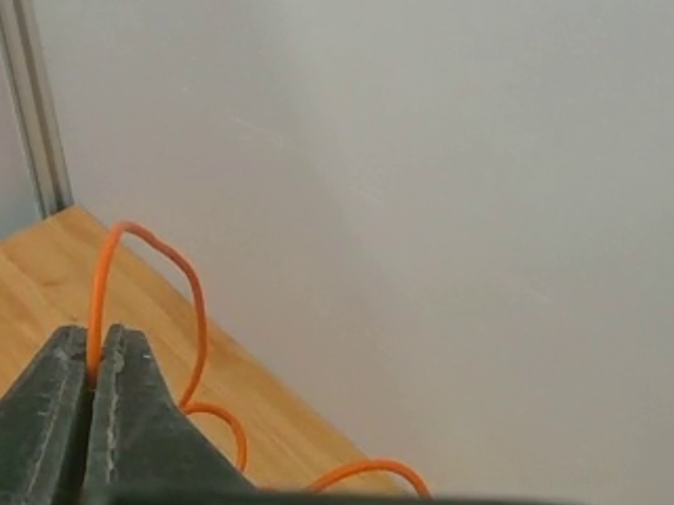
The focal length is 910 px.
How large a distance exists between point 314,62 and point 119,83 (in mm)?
262

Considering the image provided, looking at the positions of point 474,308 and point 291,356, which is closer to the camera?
point 474,308

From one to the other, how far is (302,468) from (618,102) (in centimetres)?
38.7

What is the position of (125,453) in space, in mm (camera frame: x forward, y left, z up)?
(89, 21, -20)

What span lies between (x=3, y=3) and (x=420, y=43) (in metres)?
0.49

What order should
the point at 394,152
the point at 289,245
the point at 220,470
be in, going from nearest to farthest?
the point at 220,470 < the point at 394,152 < the point at 289,245

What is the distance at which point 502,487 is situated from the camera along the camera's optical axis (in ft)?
1.95

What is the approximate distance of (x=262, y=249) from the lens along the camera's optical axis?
2.248ft

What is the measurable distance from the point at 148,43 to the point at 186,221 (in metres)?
0.16

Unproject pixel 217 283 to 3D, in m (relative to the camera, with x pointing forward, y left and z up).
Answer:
(0.771, 0.103, -0.026)

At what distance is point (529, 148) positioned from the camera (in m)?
0.46

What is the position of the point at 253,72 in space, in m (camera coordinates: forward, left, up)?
(0.590, 0.056, 0.117)

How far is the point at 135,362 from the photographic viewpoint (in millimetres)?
120

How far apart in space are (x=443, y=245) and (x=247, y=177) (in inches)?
7.01

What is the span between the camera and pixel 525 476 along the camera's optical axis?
0.57 m

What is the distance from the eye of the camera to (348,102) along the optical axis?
1.757ft

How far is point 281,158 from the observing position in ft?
2.01

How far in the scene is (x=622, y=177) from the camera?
42.7cm

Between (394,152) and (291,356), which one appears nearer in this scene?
(394,152)

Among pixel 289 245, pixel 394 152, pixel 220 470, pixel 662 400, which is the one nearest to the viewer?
pixel 220 470

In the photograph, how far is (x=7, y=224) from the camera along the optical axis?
936mm

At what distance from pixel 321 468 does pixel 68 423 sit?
615 mm
